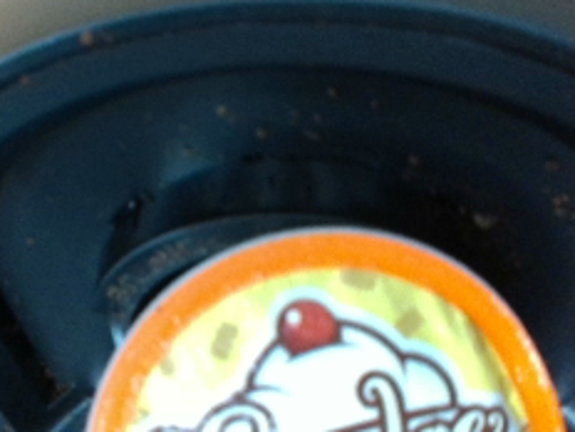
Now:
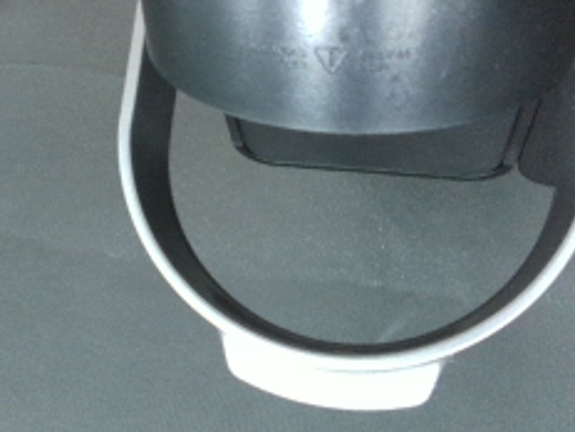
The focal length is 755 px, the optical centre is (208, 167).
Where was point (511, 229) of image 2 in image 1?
out of view
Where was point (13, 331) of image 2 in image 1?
out of view
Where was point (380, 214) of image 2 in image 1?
out of view
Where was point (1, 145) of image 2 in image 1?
out of view
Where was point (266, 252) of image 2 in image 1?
out of view
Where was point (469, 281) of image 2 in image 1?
out of view
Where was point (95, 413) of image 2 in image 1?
out of view
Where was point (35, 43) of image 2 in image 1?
out of view
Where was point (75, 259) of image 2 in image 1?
out of view
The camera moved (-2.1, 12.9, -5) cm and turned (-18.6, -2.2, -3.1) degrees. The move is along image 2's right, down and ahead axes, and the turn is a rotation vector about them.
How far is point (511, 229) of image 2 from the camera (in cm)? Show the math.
Match in image 1: out of view, so can't triangulate
Depth ≈ 42.7 cm
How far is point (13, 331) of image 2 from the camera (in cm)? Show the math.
Match in image 1: out of view, so can't triangulate
Depth ≈ 44.4 cm
